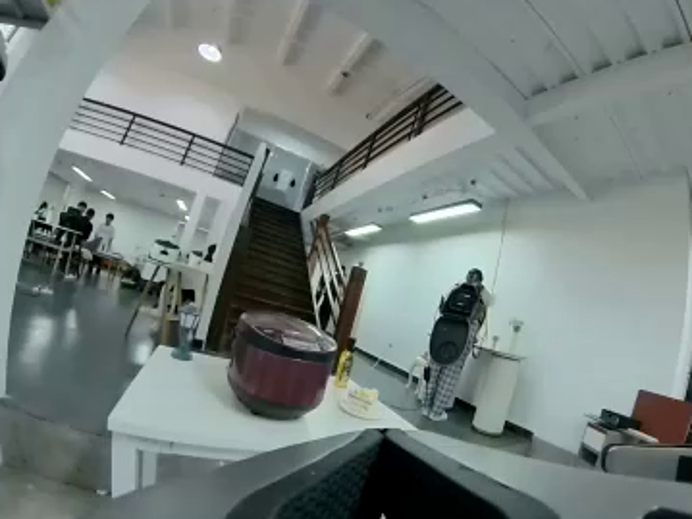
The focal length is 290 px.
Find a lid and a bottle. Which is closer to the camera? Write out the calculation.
Lid: at (286, 334), depth: about 66.4 cm
Bottle: at (346, 355), depth: about 114.4 cm
Depths: 66.4 < 114.4
Closer: lid
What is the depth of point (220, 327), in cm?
272.8
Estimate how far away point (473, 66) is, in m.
1.56
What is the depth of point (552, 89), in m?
1.64
